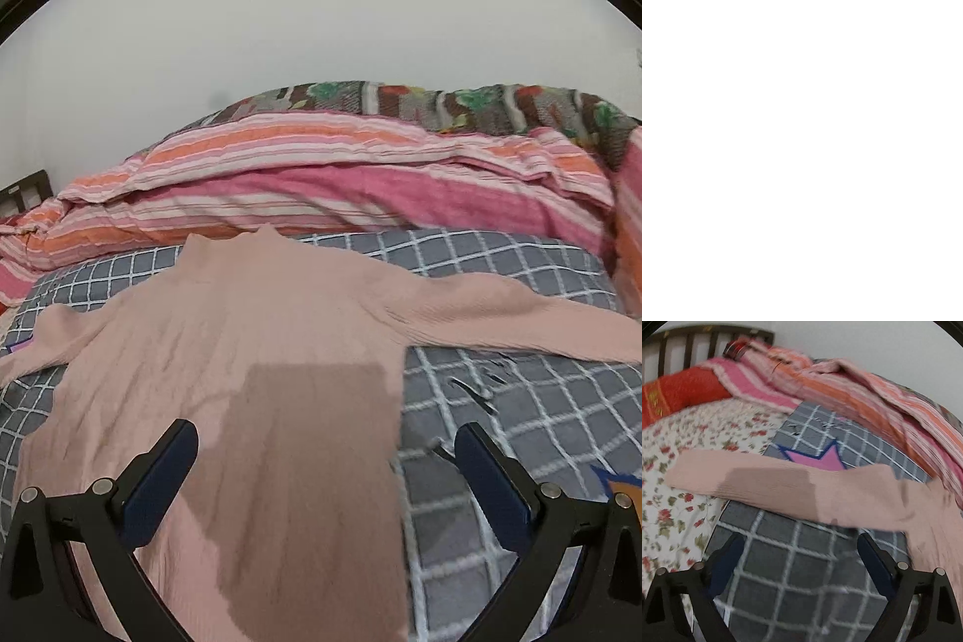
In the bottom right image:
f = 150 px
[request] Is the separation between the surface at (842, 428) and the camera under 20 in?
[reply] yes
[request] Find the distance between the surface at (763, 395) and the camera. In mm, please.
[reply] around 419 mm
